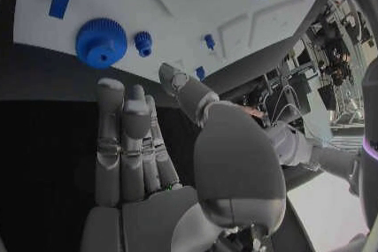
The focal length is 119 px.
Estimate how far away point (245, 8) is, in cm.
13.2
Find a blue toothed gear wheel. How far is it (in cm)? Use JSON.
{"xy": [101, 42], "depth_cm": 9.3}
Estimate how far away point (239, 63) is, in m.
0.349
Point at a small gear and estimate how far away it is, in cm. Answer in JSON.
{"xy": [142, 42], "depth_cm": 12.5}
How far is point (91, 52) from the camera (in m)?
0.093
